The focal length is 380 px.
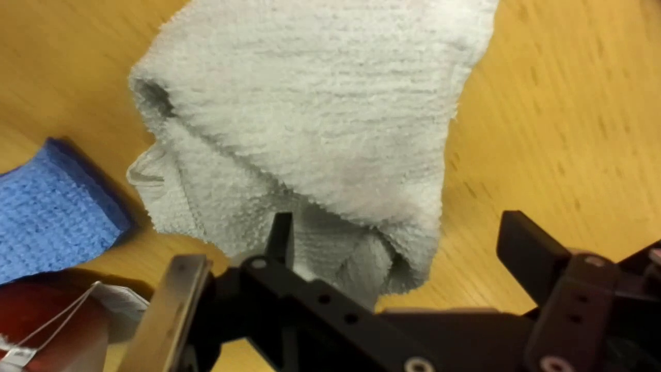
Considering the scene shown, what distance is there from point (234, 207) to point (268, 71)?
61 mm

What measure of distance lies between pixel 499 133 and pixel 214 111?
17.9cm

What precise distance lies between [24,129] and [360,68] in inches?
7.22

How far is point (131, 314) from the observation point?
28.2 cm

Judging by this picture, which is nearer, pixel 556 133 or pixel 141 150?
pixel 141 150

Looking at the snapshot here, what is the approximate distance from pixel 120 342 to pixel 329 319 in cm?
29.1

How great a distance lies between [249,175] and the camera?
162 millimetres

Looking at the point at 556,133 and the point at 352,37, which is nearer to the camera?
the point at 352,37

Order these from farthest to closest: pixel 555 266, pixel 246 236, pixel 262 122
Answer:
pixel 246 236 > pixel 262 122 > pixel 555 266

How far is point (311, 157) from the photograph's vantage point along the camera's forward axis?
155 millimetres

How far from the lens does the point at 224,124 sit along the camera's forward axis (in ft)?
0.49

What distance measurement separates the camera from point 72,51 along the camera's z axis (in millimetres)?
186

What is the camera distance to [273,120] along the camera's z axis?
0.15m

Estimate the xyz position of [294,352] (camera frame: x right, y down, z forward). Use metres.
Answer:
(-0.009, 0.043, 0.099)

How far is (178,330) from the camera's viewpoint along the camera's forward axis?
86 mm

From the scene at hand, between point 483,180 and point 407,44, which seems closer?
point 407,44

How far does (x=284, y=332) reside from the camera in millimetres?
97

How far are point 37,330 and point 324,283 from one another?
0.20 meters

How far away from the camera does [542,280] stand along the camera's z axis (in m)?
0.13

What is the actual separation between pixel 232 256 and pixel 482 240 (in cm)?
19.4

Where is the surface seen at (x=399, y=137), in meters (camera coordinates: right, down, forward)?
(0.030, -0.022, 0.164)

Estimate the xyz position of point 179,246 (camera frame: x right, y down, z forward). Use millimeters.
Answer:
(-103, 41, 259)

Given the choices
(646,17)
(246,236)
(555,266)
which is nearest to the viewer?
(555,266)
